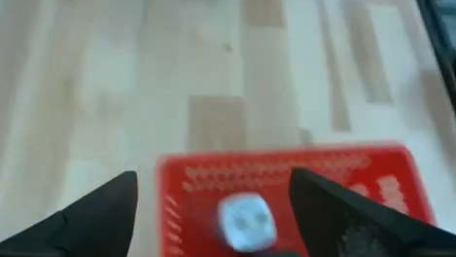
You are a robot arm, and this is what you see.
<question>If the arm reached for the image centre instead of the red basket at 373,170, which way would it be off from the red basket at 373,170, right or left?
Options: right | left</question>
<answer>left</answer>
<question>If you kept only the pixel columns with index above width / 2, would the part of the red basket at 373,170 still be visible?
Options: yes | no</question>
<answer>yes</answer>
